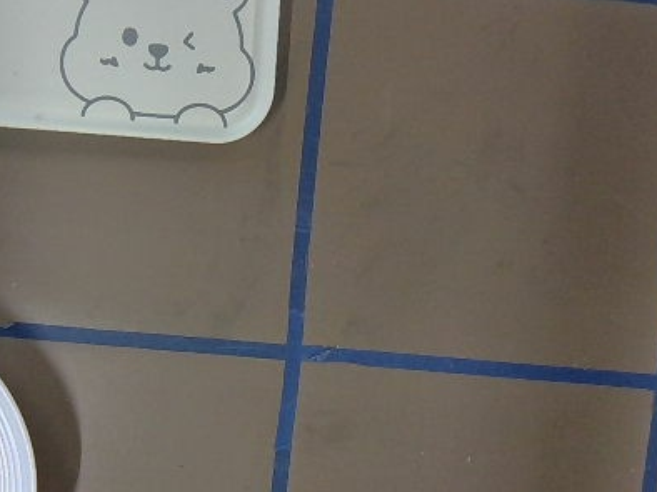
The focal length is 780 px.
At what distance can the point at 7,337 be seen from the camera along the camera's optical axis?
0.471 m

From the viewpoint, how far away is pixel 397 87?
0.482 m

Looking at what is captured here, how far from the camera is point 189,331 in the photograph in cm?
48.1

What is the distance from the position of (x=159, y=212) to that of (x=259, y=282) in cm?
7.6

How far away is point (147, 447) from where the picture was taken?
0.483m

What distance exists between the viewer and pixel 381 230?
487 millimetres

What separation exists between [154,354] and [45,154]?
140mm

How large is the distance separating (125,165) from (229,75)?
0.084 metres

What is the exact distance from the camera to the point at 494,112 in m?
0.488

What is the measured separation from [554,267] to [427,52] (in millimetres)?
156

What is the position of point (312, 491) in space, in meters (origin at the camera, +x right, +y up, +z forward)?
(-0.010, -0.157, 0.494)

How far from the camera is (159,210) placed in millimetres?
474

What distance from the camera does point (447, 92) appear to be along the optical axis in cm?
48.5

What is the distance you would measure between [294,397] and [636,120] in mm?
274

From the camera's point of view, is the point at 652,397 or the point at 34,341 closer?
the point at 34,341

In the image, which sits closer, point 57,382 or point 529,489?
point 57,382

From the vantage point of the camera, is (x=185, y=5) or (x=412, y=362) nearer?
(x=185, y=5)

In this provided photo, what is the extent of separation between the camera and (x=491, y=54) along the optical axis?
48.6 centimetres

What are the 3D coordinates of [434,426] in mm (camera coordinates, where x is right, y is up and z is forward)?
(67, -115, 498)

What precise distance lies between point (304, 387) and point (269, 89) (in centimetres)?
18.7

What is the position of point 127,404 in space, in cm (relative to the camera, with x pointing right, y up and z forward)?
(-12.7, -10.0, 48.0)
